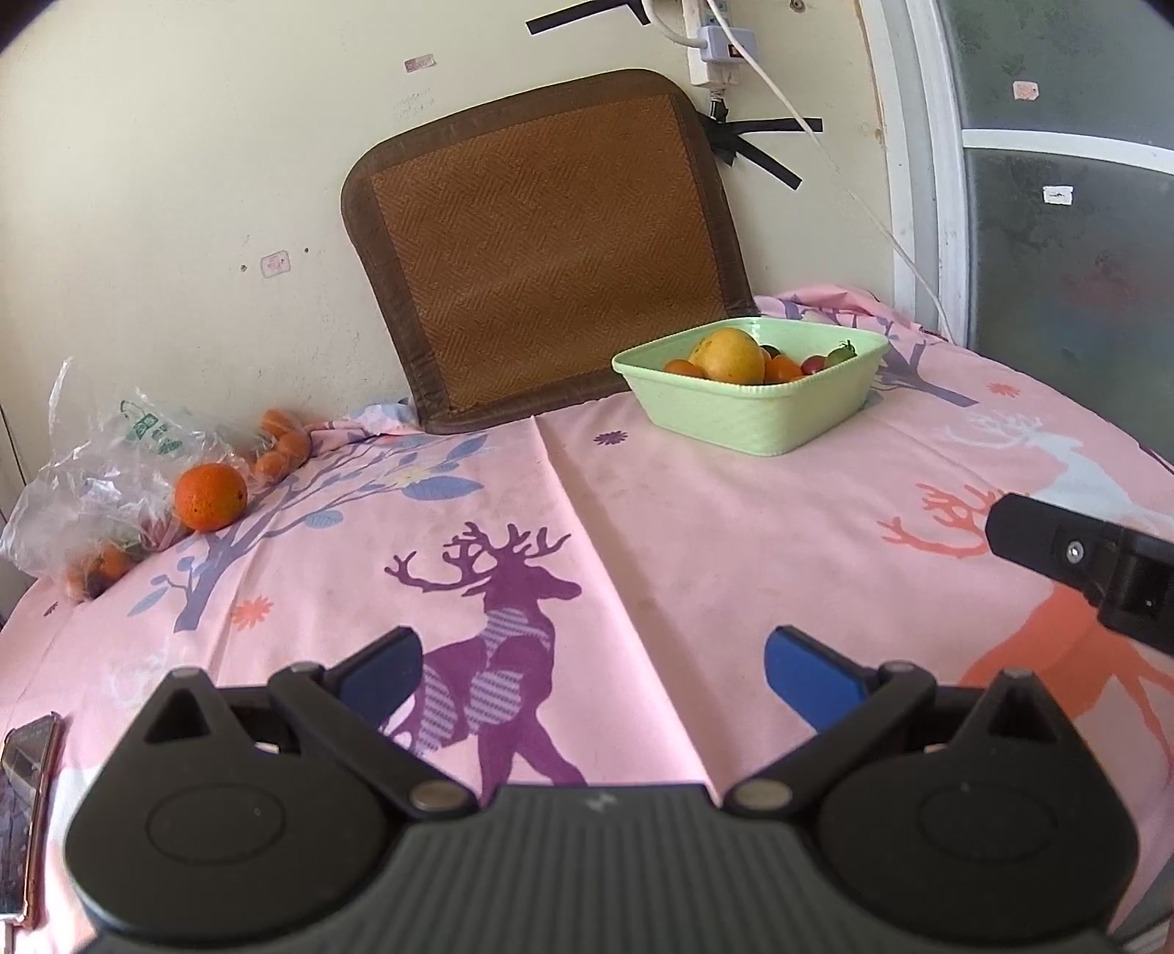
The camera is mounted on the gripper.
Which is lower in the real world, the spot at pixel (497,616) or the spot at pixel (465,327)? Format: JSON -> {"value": "spot at pixel (497,616)"}
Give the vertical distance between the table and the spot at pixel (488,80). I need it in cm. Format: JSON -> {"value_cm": 33.5}
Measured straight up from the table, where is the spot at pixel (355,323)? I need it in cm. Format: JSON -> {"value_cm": 10.7}
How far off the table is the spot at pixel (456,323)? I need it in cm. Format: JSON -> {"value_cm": 7.7}
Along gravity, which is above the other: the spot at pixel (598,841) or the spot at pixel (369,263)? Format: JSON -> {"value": "spot at pixel (369,263)"}
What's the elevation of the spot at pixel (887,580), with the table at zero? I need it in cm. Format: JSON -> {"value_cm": 0.0}
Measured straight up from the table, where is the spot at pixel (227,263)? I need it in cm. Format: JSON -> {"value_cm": 22.7}
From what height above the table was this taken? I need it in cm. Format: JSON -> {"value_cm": 17.1}
